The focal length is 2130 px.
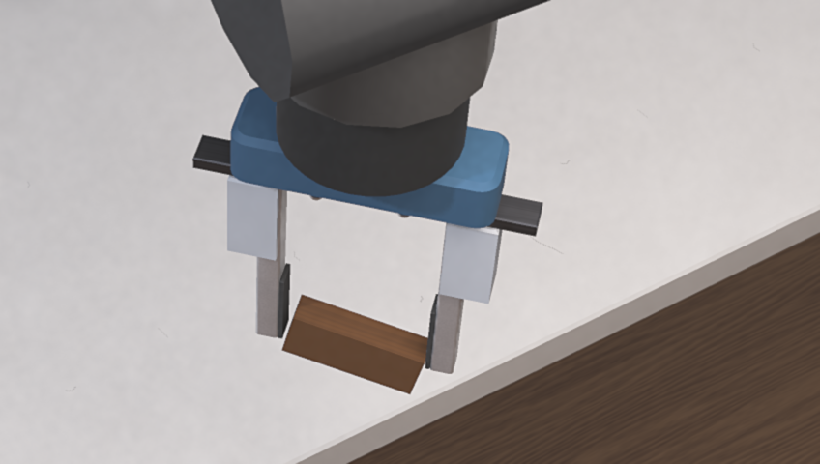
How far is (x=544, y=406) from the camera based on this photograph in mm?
1842

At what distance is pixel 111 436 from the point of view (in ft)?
3.624

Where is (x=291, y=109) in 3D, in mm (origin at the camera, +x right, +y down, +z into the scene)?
(-42, -43, 752)

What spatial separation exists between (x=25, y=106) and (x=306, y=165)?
1.662 ft

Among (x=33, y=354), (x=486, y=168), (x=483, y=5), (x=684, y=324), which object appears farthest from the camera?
(x=684, y=324)

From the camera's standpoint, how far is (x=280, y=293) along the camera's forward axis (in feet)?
2.813

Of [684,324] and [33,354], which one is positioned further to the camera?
[684,324]

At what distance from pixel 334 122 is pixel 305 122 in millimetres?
14

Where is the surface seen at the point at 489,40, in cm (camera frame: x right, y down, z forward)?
(2.8, -6.6, 73.3)

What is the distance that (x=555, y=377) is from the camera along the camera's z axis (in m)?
1.859

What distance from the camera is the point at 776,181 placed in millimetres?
1199

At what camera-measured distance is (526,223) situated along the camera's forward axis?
2.613ft

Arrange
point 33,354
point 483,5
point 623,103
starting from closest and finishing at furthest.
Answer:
point 483,5, point 33,354, point 623,103

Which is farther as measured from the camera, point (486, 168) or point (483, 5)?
point (486, 168)

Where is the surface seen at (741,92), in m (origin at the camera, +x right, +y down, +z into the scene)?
(0.193, -0.081, 1.236)

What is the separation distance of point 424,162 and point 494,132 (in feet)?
0.149

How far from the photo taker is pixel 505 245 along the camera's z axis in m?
1.174

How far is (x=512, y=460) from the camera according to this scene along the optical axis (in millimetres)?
1811

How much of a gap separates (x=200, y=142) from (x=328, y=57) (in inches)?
6.14

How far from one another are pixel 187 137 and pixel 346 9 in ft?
1.873

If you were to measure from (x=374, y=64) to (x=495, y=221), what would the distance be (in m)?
0.128

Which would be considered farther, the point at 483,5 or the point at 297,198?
the point at 297,198

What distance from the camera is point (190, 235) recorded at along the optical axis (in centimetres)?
117.9
